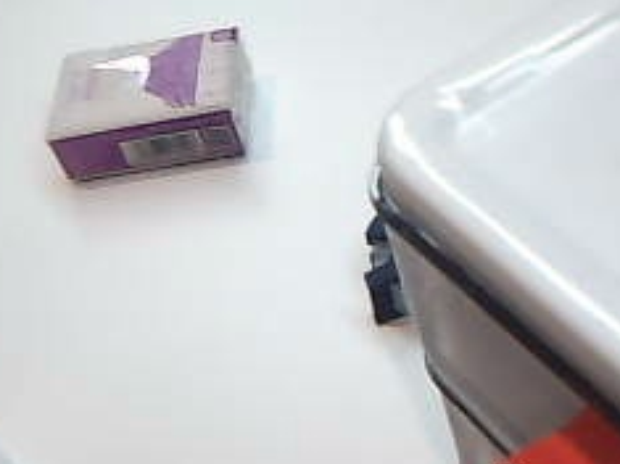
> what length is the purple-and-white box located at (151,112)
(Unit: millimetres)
80
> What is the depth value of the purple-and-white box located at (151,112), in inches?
18.2
